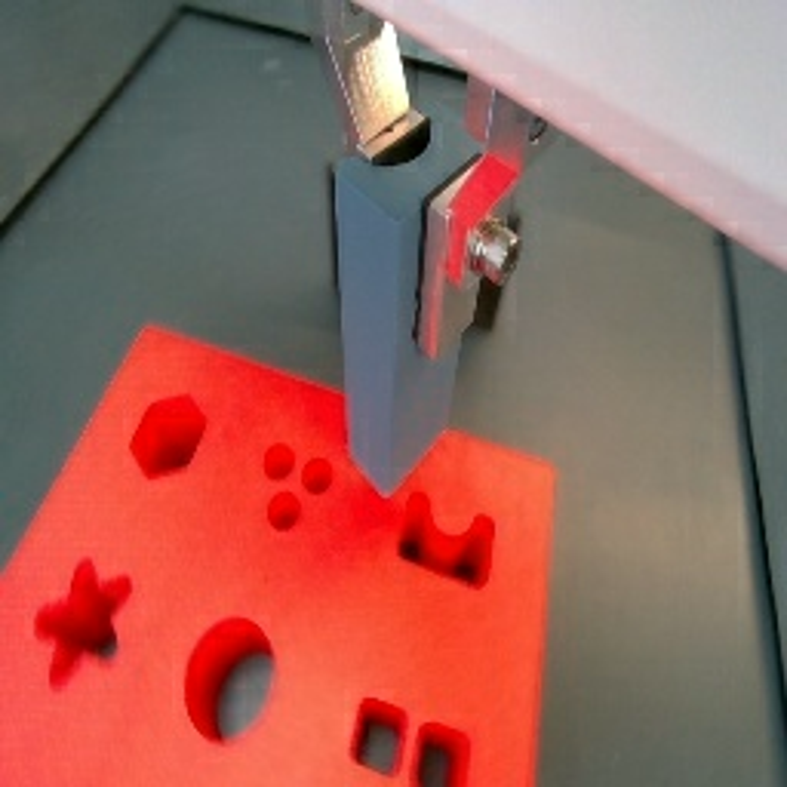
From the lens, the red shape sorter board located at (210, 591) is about 205 millimetres away.
